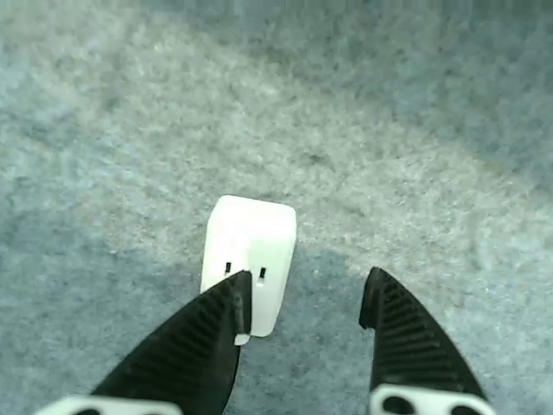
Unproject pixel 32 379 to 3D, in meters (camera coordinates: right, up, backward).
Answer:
(-0.110, -0.074, -0.168)

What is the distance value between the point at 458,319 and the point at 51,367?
0.579 feet

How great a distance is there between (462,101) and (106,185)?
13.5 centimetres

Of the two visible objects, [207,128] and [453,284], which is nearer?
[207,128]

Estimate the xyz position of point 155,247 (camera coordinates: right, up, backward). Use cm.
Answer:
(-5.1, -1.6, -15.3)

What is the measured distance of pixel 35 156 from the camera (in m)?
0.141

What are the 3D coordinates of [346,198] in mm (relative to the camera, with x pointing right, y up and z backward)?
(24, 4, -151)

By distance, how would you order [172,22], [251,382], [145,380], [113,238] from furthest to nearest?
[251,382] > [113,238] > [172,22] > [145,380]

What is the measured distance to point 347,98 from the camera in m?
0.140

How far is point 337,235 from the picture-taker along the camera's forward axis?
6.11 inches

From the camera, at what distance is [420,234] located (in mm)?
157

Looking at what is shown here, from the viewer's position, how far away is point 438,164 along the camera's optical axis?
14.9 centimetres

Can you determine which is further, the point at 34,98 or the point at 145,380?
the point at 34,98

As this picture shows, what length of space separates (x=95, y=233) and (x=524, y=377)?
0.199m

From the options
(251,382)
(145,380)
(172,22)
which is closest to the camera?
(145,380)

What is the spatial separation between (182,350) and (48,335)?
0.107 m

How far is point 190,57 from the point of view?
0.134 meters

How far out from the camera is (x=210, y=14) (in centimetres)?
13.0

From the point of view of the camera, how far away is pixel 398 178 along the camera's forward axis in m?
0.150

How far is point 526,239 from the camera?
0.527ft

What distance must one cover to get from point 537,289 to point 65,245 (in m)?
0.195

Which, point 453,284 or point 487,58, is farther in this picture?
point 453,284

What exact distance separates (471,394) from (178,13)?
13.5 cm
